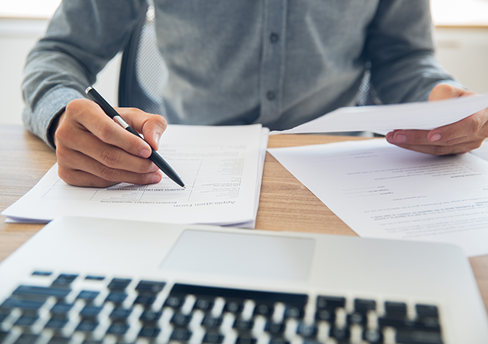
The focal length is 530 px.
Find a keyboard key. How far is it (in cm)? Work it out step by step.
Pixel: (241, 294)
Edge pixels: (173, 288), (306, 300)
Size in pixels = sqrt((306 - 173)^2 + (300 - 288)^2) = 134 px
Real size: about 8.6 cm
Depth = focal length * real size / size in pixels = 530 * 8.6 / 134 = 34.0 cm
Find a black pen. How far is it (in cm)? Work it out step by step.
Pixel: (130, 130)
Edge pixels: (88, 88), (184, 186)
Size in pixels = sqrt((184 - 88)^2 + (186 - 88)^2) = 137 px
Real size: about 13.3 cm
Depth = focal length * real size / size in pixels = 530 * 13.3 / 137 = 51.5 cm
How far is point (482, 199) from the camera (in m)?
0.48
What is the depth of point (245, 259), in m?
0.38
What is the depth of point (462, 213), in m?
0.46
